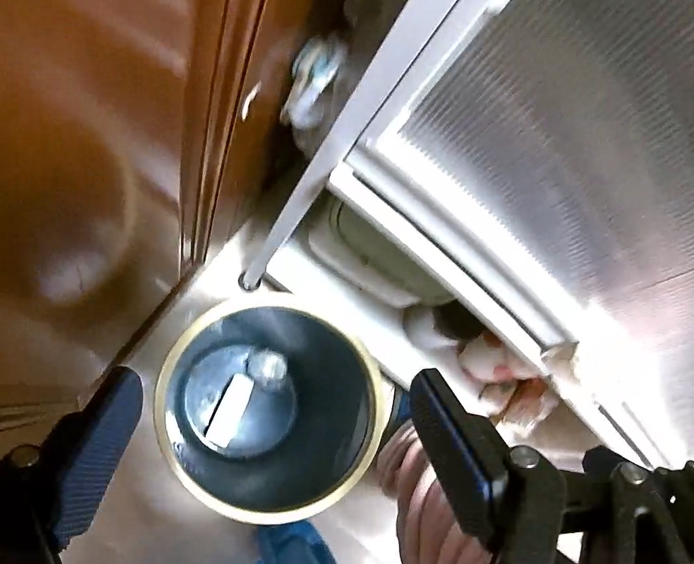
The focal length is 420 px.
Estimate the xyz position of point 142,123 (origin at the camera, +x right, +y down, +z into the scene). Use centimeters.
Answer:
(-8.8, -6.9, 15.7)

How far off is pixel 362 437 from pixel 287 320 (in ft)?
0.523

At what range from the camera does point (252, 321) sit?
1.653 ft

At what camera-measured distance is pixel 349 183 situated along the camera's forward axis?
11.86 inches

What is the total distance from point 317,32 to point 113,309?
0.911 feet

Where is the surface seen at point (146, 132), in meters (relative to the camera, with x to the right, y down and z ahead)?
(-0.090, -0.068, 0.165)

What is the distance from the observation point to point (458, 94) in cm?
21.5

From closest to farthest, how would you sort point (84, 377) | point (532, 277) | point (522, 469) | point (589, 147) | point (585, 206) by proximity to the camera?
point (522, 469) → point (589, 147) → point (585, 206) → point (532, 277) → point (84, 377)

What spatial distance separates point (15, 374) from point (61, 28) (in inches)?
8.89

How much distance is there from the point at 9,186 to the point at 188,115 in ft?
0.355

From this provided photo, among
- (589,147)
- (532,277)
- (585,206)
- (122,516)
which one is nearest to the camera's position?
(589,147)

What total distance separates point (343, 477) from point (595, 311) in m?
0.284

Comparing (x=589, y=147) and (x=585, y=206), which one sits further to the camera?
(x=585, y=206)

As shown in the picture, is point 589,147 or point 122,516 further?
point 122,516

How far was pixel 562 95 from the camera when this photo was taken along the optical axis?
0.587 ft

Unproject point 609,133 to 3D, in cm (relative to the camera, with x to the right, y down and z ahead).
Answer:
(14.2, -7.3, 17.7)

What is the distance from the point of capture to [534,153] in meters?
0.217

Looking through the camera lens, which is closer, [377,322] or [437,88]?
[437,88]

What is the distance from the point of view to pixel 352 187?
30.2 cm

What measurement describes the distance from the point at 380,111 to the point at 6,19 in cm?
21.2

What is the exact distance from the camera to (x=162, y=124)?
0.173m

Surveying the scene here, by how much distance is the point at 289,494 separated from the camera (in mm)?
421

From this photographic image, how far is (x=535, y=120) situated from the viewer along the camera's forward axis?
0.658 ft
